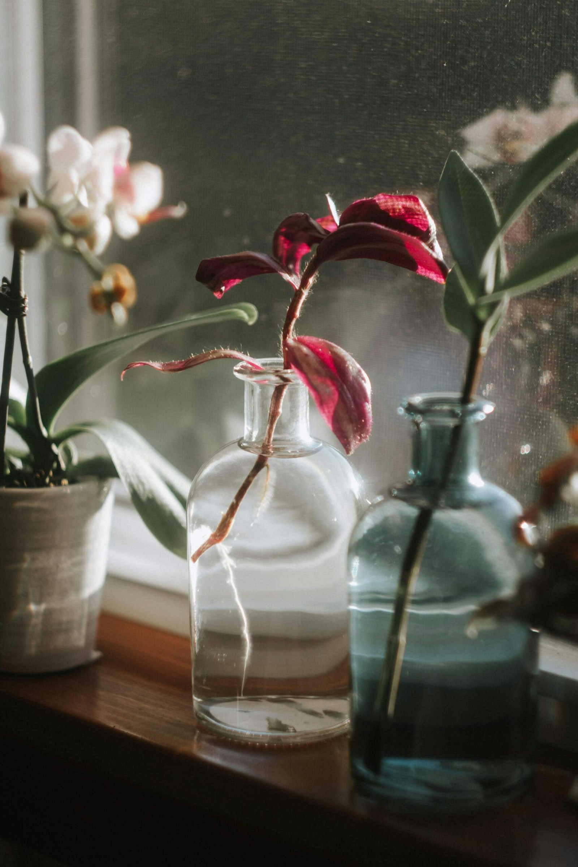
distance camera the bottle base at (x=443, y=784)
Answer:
About 408 mm.
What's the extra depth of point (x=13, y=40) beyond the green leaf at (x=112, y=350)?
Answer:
About 165 mm.
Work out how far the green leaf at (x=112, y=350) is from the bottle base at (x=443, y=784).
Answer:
About 223 mm.
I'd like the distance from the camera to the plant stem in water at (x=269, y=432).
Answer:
About 468 mm.
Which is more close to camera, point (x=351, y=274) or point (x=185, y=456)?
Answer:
Point (x=351, y=274).
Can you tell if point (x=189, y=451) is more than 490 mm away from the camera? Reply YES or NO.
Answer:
YES.
